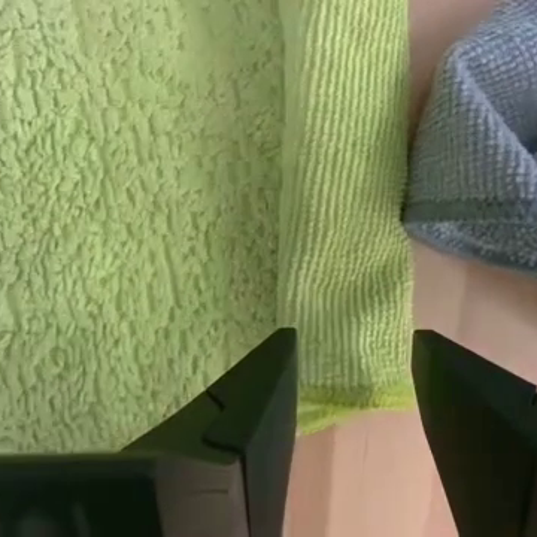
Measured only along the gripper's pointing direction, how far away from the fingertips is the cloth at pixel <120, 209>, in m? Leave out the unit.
0.019
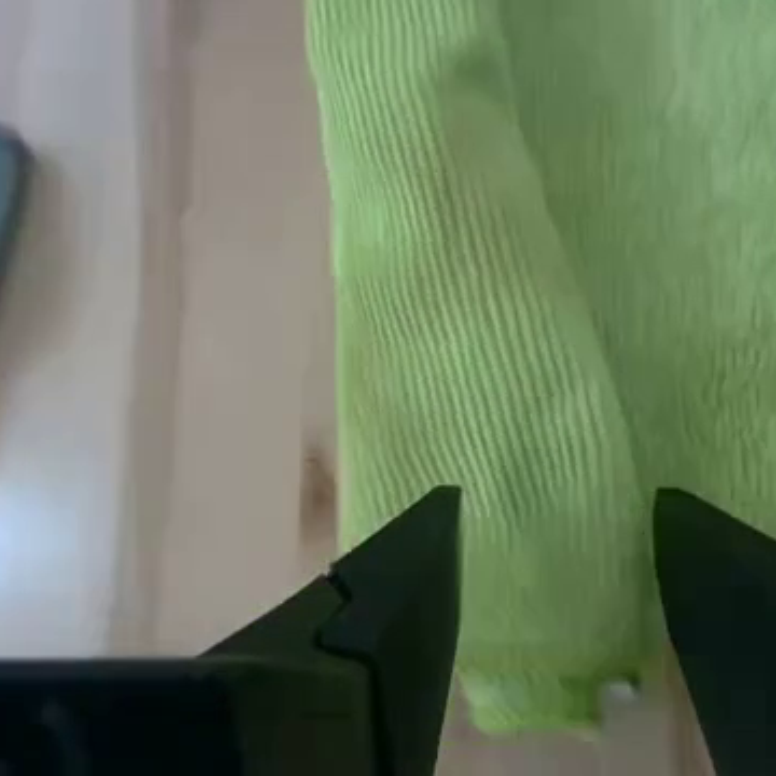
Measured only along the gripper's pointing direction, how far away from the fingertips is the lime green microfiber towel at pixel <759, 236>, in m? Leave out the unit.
0.035
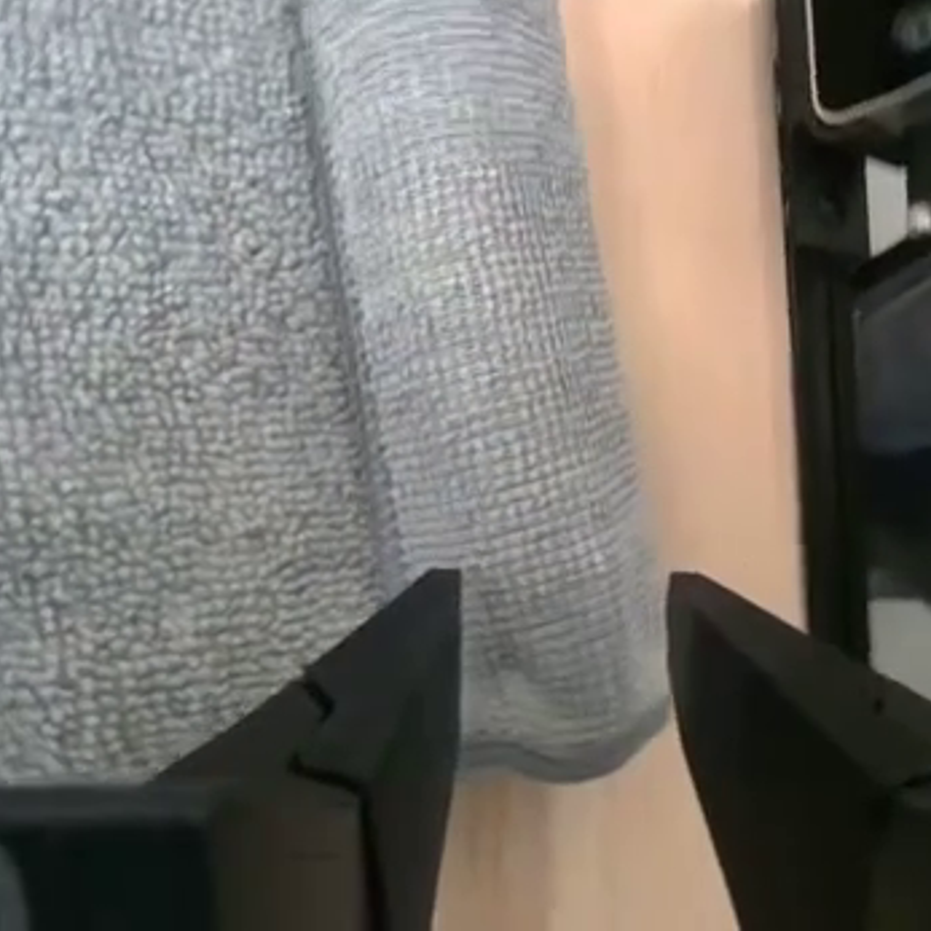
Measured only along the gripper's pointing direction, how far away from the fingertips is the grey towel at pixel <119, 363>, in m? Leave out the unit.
0.008
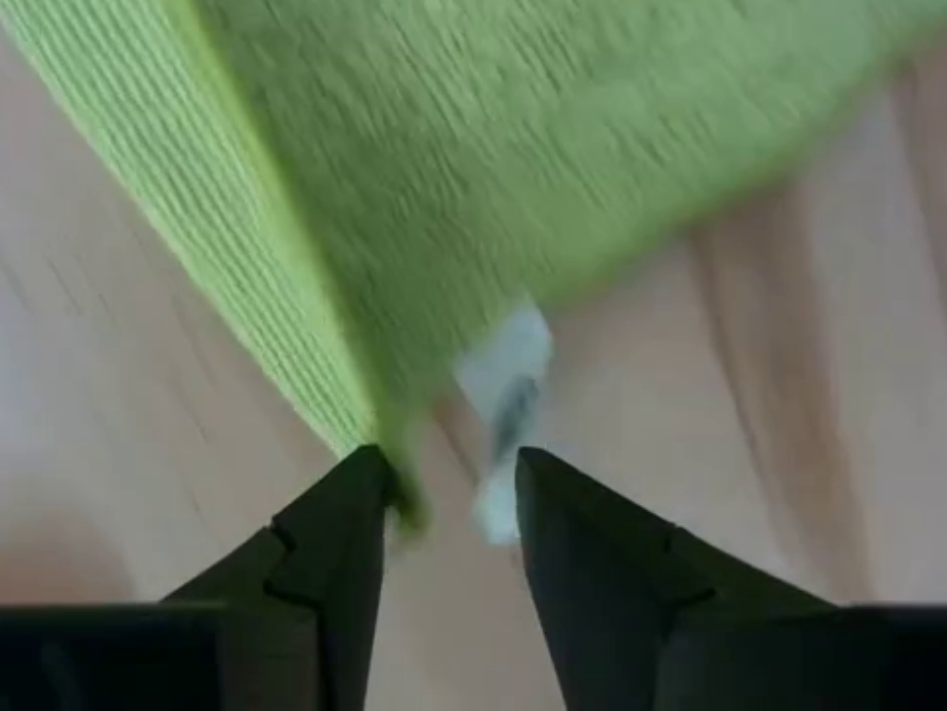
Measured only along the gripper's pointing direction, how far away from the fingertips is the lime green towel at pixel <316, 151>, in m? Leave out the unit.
0.022
